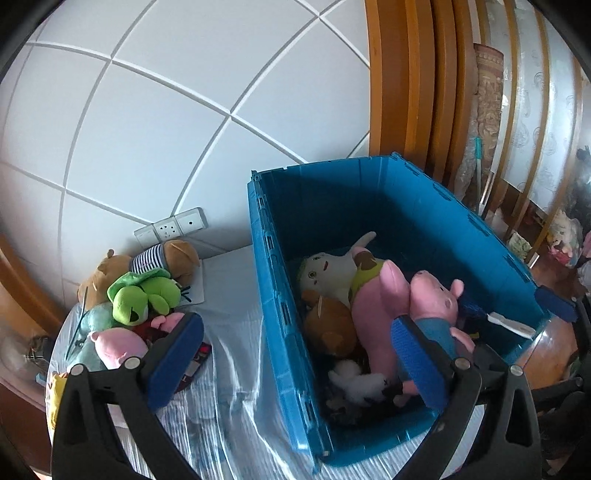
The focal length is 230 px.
The estimated depth of point column 258, row 253 from the camera is 33.1 cm.
The camera is separated from the plastic sheet located at column 236, row 398 by 41.0 cm.
The segment joining point column 258, row 253 and the plastic sheet located at column 236, row 398 has a length of 34.0 cm.
